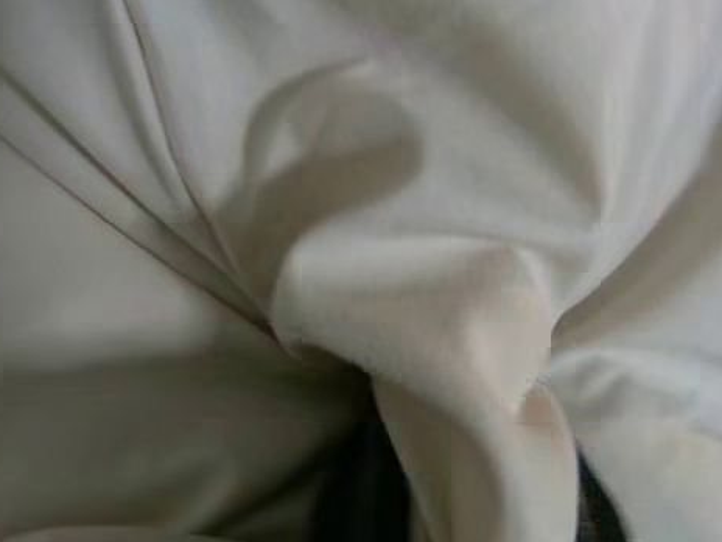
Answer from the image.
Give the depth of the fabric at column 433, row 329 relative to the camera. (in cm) approx. 6.8 centimeters
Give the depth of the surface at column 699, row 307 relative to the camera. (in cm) approx. 10.6 centimeters
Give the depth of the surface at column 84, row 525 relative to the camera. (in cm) approx. 7.9 centimeters
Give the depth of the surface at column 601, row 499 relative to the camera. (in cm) approx. 6.9 centimeters
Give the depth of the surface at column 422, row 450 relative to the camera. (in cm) approx. 6.7 centimeters
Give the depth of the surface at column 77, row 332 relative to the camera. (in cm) approx. 8.1 centimeters
